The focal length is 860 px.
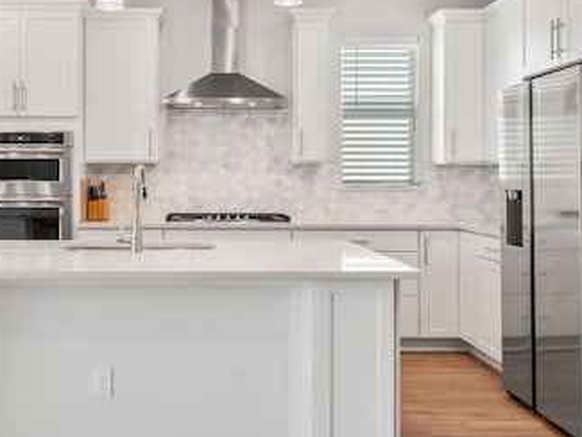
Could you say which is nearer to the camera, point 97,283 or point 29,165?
point 97,283

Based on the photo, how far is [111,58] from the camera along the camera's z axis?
576cm

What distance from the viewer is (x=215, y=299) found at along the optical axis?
10.6ft

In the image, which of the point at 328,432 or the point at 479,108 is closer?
the point at 328,432

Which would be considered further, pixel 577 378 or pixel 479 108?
pixel 479 108

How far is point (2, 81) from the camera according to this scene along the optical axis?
548 centimetres

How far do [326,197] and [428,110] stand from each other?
3.25 ft

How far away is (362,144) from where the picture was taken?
645 cm

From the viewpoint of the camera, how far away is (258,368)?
3.27 metres

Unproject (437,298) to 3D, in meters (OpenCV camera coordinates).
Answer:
(0.98, 0.53, 5.92)

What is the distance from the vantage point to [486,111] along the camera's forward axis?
6.06 m

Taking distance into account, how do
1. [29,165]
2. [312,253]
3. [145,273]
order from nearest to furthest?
[145,273]
[312,253]
[29,165]

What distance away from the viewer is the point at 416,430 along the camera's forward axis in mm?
4123

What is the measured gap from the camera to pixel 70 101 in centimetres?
559

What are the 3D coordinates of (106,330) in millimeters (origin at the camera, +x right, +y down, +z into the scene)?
(-697, 424, 3208)

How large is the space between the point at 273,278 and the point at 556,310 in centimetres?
176

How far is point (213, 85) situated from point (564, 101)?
8.64 ft

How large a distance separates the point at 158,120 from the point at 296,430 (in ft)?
10.6

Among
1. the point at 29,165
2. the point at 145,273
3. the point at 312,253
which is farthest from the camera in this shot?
the point at 29,165

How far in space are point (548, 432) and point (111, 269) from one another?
236cm

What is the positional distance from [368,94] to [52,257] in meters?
3.73

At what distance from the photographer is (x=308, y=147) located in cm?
617

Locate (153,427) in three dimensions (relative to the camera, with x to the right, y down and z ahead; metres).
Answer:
(-0.52, 0.79, 3.25)
